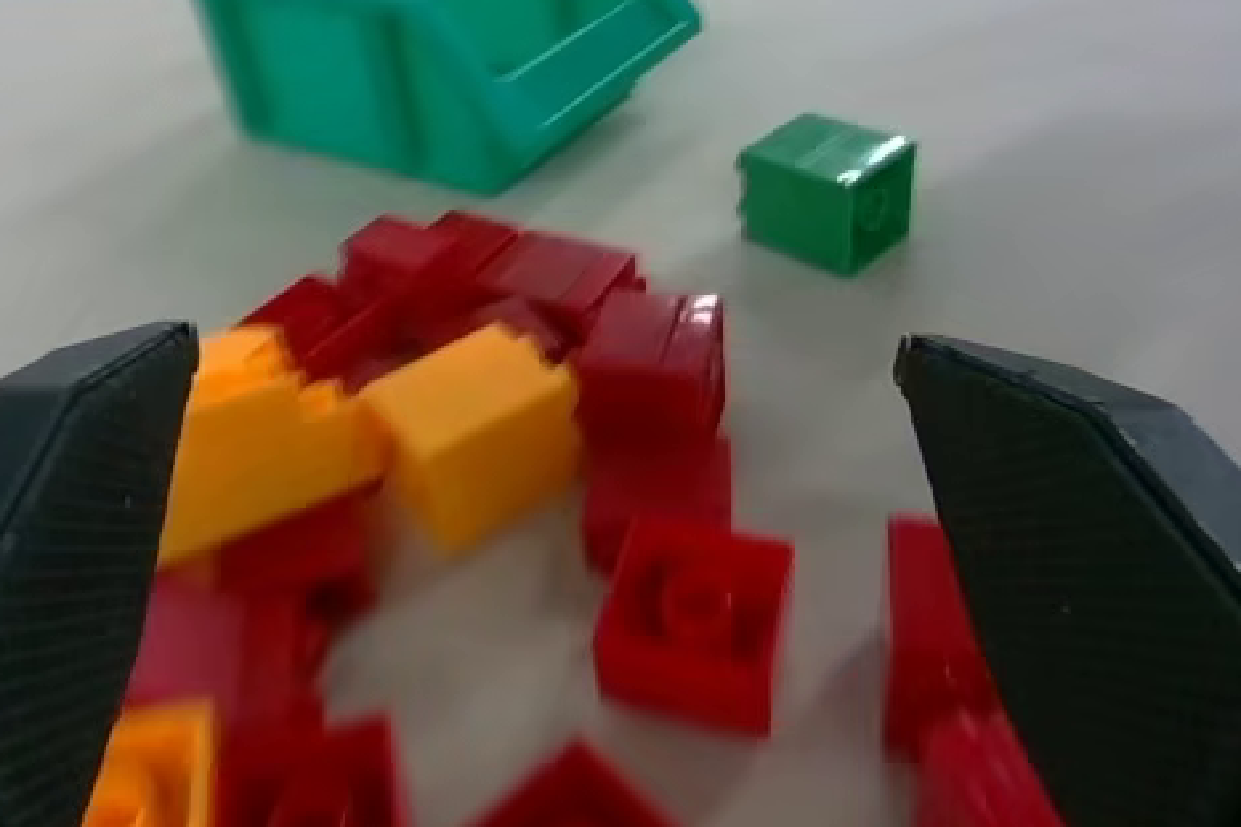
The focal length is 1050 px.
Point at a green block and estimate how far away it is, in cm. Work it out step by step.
Location: (827, 187)
Edges: (741, 172), (909, 214)
Apparent size = √((909 - 741)² + (214 - 172)²) = 173 px
Real size ≈ 4.6 cm
Distance = focal length × real size / apparent size = 1050 × 4.6 / 173 = 27.9 cm
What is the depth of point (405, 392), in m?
0.22
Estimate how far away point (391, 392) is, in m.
0.22
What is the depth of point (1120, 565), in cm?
6.9
